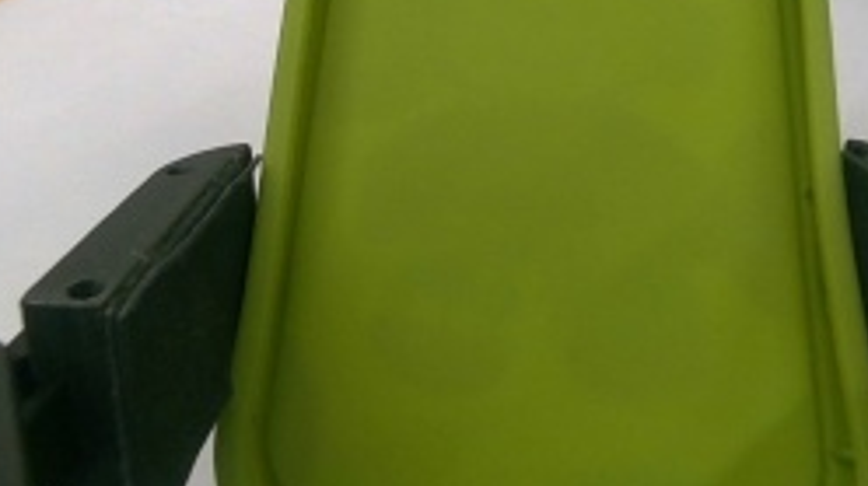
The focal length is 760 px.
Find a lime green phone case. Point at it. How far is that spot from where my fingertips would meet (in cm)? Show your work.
Where the fingertips would meet: at (527, 194), depth: about 11.4 cm
Lime green phone case: at (558, 379), depth: about 8.7 cm
Forward = object depth - fingertip depth = 8.7 - 11.4 = -2.7 cm
Right of the fingertips: about 0.1 cm
Down from the fingertips: about 1.9 cm
Distance = sqrt(forward^2 + right^2 + down^2) = sqrt((-2.7)^2 + 0.1^2 + 1.9^2) = 3.3 cm
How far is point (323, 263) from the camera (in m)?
0.091
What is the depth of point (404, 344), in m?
0.088
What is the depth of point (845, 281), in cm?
8.3
